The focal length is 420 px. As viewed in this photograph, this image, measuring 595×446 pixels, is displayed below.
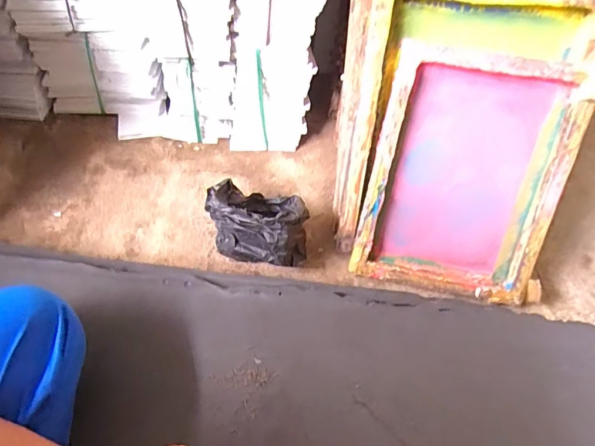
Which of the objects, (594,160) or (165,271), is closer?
(165,271)

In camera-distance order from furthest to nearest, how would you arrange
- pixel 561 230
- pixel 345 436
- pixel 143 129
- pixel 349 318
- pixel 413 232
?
pixel 143 129 > pixel 561 230 > pixel 413 232 > pixel 349 318 > pixel 345 436

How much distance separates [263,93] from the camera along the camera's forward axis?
0.866 meters

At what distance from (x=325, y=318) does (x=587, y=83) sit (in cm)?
51.5

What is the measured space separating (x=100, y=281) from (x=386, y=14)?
1.945 feet

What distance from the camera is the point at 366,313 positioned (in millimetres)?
651

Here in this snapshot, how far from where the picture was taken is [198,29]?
28.99 inches

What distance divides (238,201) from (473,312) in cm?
42.9

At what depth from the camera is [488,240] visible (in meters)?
0.751

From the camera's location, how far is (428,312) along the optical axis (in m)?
0.649

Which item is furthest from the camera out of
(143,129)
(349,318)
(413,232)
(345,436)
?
(143,129)

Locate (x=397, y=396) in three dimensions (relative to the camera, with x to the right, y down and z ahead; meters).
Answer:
(0.135, 0.239, 0.593)

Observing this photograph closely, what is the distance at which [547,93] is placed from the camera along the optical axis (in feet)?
2.175

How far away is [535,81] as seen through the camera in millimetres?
660

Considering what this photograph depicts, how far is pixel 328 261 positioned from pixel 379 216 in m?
0.136

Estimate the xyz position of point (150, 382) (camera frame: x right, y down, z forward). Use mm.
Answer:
(-206, 223, 569)

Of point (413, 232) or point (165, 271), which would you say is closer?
point (165, 271)

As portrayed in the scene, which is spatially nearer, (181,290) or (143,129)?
(181,290)

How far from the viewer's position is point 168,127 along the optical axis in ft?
3.097

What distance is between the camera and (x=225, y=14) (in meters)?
0.723

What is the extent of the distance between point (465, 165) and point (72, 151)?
0.854 meters

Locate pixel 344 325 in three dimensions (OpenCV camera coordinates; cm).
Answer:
(6.9, 15.4, 64.0)

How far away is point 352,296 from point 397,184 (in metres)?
0.210
